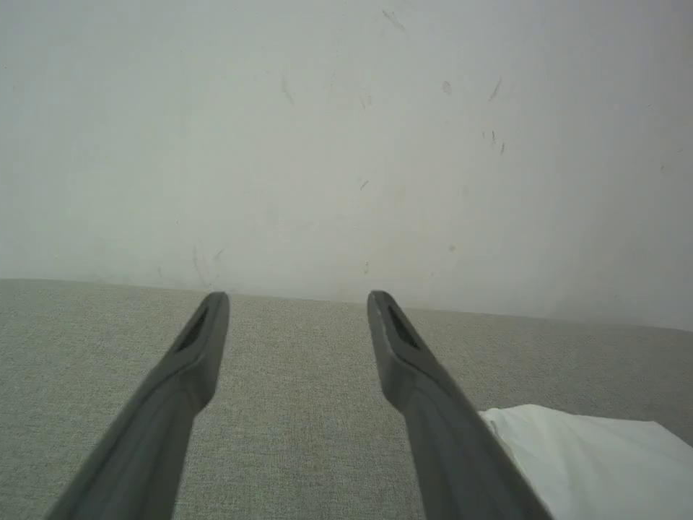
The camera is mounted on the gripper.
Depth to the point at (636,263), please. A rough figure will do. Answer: 615 mm
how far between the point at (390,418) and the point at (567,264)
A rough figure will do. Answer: 477 mm
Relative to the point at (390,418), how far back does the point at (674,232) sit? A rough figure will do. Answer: 332 mm
